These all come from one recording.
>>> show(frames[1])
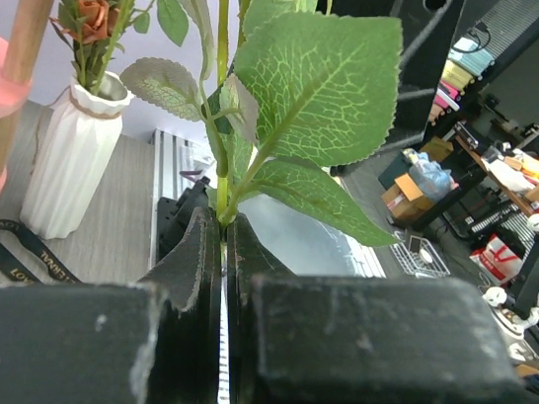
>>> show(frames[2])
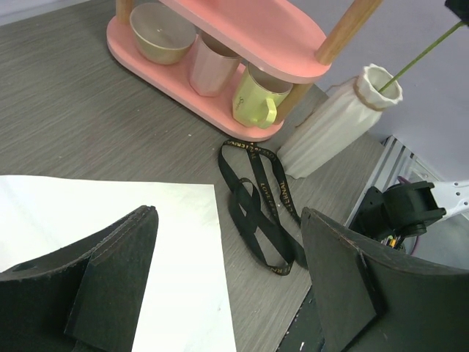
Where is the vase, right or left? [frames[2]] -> right
